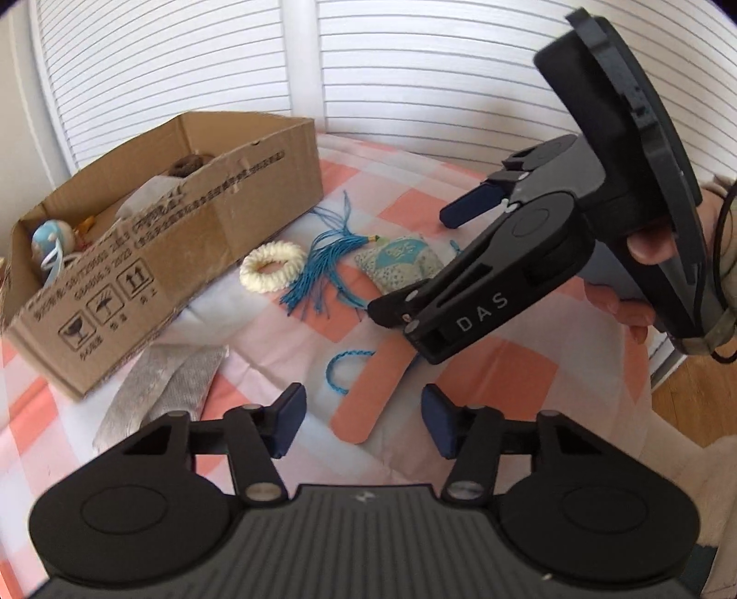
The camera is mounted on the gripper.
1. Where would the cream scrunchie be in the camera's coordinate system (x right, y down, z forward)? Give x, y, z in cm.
(-5.3, -3.9, 23.1)
